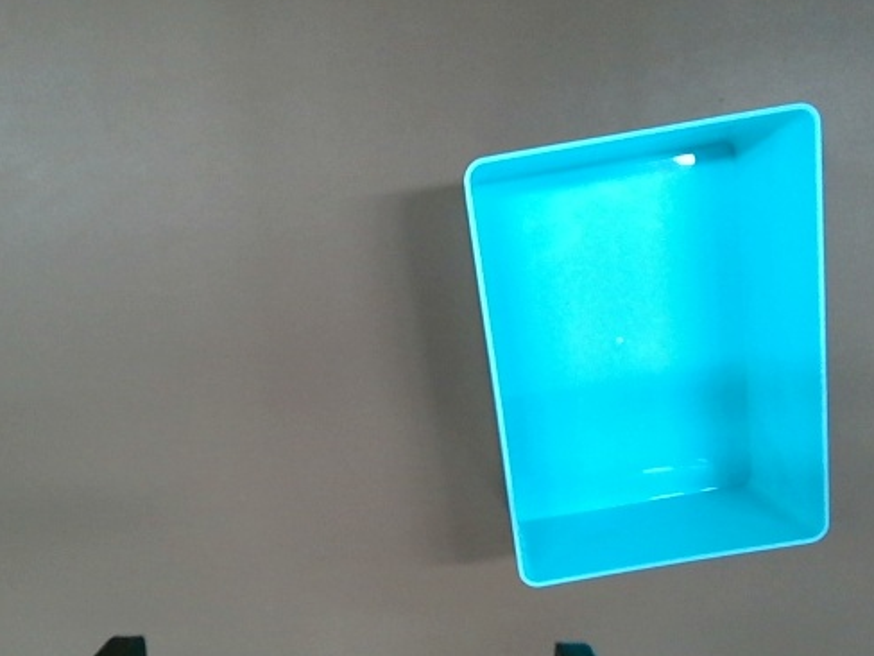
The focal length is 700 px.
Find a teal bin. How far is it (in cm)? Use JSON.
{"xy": [651, 258], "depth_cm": 57.7}
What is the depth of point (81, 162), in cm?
56.1
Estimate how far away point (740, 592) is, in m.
0.649
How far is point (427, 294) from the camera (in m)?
0.586
